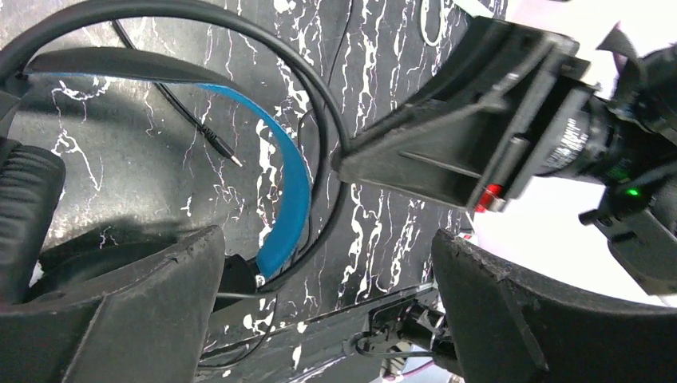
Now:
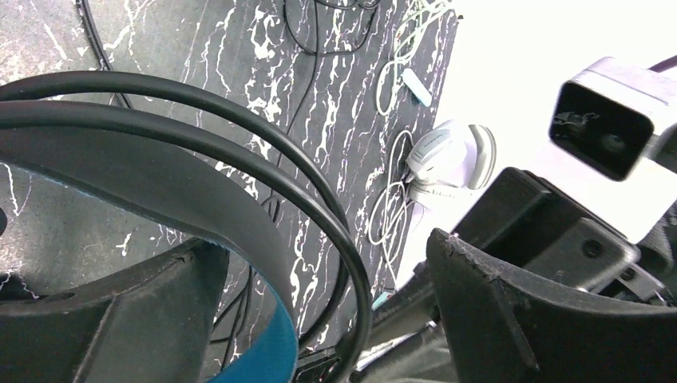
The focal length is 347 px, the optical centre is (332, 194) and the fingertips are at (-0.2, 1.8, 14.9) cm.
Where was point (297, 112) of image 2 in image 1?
[335, 61]
